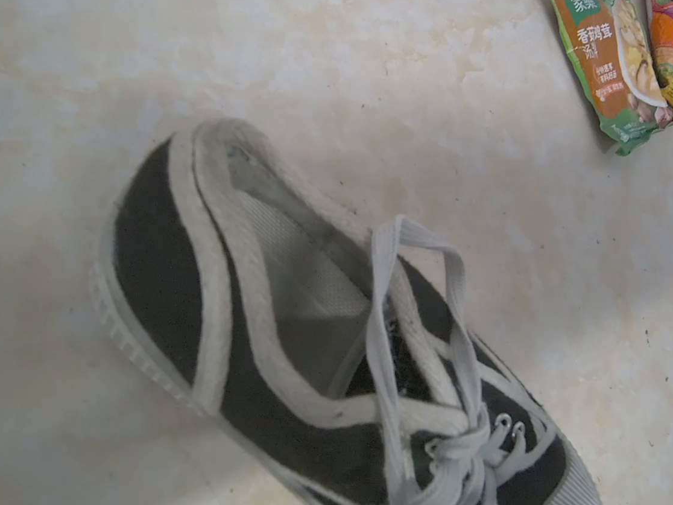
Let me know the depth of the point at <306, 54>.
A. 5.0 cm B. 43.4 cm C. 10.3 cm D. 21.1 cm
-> D
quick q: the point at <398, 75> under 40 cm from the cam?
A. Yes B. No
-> A
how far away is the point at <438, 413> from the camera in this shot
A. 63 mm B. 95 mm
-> B
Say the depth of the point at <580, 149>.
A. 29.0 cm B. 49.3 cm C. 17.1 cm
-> A
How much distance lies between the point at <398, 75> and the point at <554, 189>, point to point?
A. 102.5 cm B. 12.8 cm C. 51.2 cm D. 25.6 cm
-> B
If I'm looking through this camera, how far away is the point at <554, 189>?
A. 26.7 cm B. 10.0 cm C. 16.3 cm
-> A
